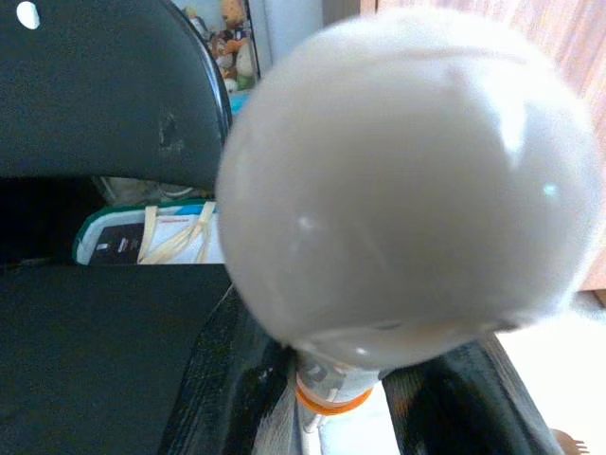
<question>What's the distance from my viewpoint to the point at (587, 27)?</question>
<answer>41.1 cm</answer>
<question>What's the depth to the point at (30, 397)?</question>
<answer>41.0 cm</answer>
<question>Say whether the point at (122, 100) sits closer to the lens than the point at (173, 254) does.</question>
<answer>Yes</answer>
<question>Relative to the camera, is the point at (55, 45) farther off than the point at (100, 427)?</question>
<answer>No</answer>
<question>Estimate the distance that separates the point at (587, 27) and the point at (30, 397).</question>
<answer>71.5 cm</answer>
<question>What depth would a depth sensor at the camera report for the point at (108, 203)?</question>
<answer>84.8 cm</answer>
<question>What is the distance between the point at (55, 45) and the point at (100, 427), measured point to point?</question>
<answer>36.1 cm</answer>
